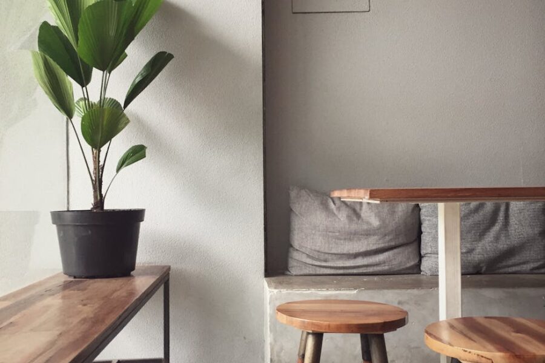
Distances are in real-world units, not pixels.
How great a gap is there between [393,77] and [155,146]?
128cm

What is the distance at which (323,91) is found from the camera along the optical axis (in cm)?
293

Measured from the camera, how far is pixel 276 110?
2904 mm

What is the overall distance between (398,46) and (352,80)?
0.97 ft

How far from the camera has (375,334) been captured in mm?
1567

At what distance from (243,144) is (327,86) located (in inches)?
25.2

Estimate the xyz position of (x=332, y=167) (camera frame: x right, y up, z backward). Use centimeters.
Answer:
(31, 7, -291)

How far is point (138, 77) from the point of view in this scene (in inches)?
90.0

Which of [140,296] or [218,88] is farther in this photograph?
[218,88]

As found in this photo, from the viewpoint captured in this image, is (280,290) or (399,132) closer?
(280,290)

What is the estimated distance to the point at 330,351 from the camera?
7.59 feet

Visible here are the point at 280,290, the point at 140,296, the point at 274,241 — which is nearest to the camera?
the point at 140,296

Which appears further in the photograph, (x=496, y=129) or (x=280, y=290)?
(x=496, y=129)

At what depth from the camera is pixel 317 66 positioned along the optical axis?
2928 millimetres

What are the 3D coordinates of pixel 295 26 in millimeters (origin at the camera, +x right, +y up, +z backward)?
(117, 795, -2920)

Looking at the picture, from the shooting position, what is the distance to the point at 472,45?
9.73 ft

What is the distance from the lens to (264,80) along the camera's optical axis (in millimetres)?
2742

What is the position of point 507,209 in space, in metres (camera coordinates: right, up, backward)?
(1.11, -0.13, -2.69)

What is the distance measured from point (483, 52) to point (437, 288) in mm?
1363

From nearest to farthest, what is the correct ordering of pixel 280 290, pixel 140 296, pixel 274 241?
pixel 140 296
pixel 280 290
pixel 274 241

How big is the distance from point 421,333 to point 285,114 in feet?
4.12

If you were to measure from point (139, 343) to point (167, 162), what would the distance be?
81 centimetres

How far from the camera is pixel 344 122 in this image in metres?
2.93
